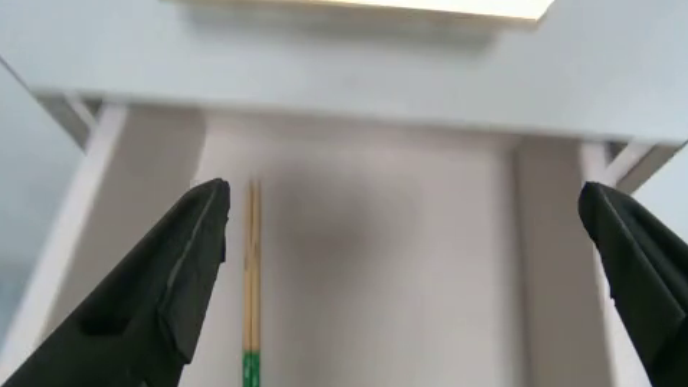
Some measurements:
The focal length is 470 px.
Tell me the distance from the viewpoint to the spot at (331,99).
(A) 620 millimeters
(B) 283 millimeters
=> B
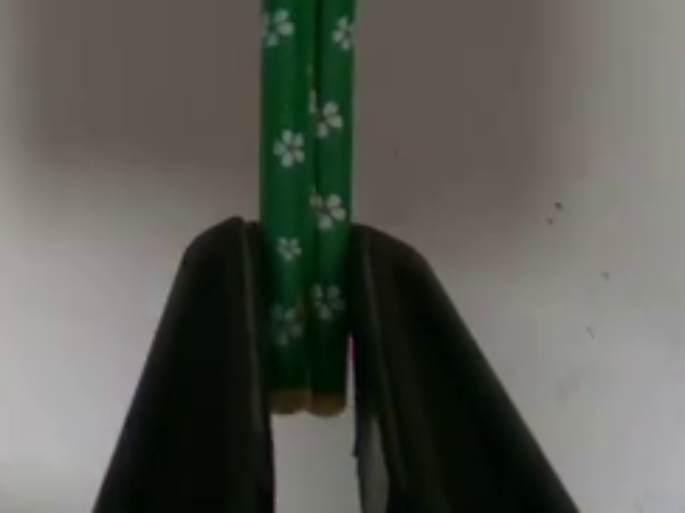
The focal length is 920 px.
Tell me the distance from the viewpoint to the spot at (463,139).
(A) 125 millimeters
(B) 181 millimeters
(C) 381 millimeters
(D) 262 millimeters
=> B
